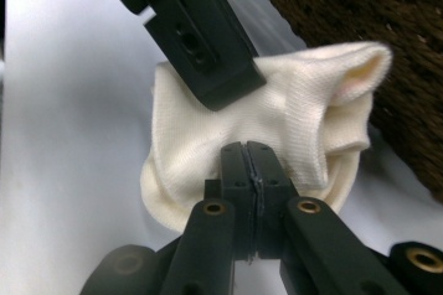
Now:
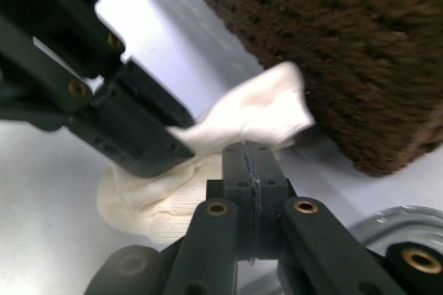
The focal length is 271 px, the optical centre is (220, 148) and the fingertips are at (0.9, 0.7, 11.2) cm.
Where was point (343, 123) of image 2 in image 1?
[431, 148]
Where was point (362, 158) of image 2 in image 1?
out of view
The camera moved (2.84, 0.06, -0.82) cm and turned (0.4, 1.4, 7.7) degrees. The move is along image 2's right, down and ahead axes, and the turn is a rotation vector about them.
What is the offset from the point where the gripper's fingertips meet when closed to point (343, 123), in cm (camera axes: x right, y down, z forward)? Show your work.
In image 1: (431, 148)
Lens distortion: small
Corrected for the turn = (431, 148) rotated by (-0.4, -1.4, -7.7) degrees = (419, 123)
Parallax in x = 419 - 343 = 76 px
Pixels from centre = 419 - 220 = 199 px
Depth = (focal length * move right - pixels from centre * move ahead) / parallax = (271 * 2.84 - 199 * (-0.82)) / 76 = (769.64 - (-163.18)) / 76 = 932.82 / 76 = 12.3 cm
Right of the camera = (x - centre x) * depth / focal length = (343 - 220) * 12.3 / 271 = 5.6 cm
Down from the camera = (y - centre y) * depth / focal length = (123 - 148) * 12.3 / 271 = -1.1 cm
From the fingertips = (right, down, depth) - fingertips = (5.6, -1.1, 12.3) - (0.9, 0.7, 11.2) = (4.7, -1.8, 1.1) cm
If I closed now, would that point be between the fingertips? no
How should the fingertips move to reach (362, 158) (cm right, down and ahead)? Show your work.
In image 1: out of view, so can't triangulate
Depth ≈ 12.0 cm
Right of the camera = (x - centre x) * depth / focal length = (362 - 220) * 12.0 / 271 = 6.3 cm
Down from the camera = (y - centre y) * depth / focal length = (158 - 148) * 12.0 / 271 = 0.4 cm
From the fingertips = (right, down, depth) - fingertips = (6.3, 0.4, 12.0) - (0.9, 0.7, 11.2) = (5.4, -0.3, 0.8) cm
If I closed now, would that point be between the fingertips? no
